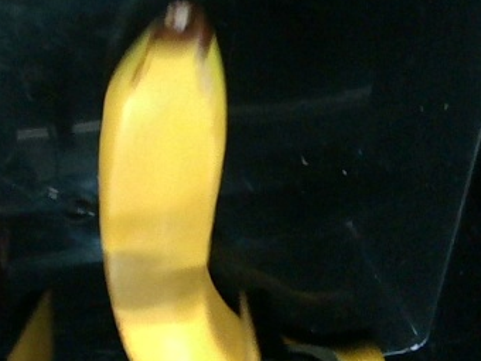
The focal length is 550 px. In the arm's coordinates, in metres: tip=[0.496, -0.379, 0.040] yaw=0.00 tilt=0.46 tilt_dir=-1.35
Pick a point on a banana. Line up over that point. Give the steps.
Banana: pixel (163, 218)
Going straight down, the gripper lands at: (143, 274)
Gap right in the picture: about 0.007 m
Gap up in the picture: about 0.022 m
Picture right, in the arm's axes = (cos(yaw), sin(yaw)) = (cos(0.00), sin(0.00)) = (1.000, 0.000)
Picture up, in the arm's axes = (-sin(yaw), cos(yaw)) = (0.000, 1.000)
Move = gap right * picture right + gap up * picture up = 0.007 * (1.000, 0.000) + 0.022 * (0.000, 1.000) = (0.007, 0.022) m
Goal = tip + move = (0.496, -0.379) + (0.007, 0.022) = (0.503, -0.357) m
Length of the move = sqrt(0.007^2 + 0.022^2) = 0.023 m
Lined up before the move (within 0.02 m)? 0.023 >= 0.02, so no
